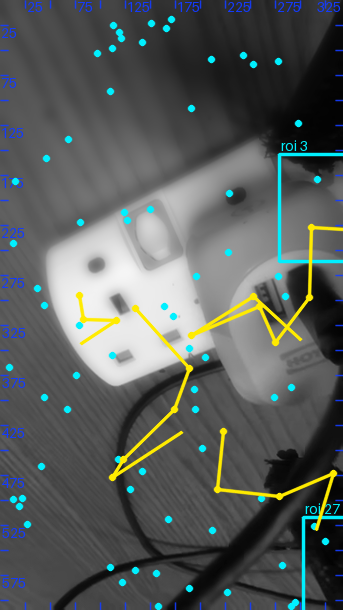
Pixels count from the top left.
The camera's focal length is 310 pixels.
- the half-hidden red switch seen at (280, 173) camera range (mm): 101
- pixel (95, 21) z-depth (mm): 101
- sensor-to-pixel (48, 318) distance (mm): 150
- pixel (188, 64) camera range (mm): 106
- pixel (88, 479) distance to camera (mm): 204
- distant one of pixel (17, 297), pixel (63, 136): pixel (17, 297)
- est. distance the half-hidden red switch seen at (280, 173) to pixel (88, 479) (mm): 209
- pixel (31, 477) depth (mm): 203
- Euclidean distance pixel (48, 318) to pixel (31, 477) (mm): 124
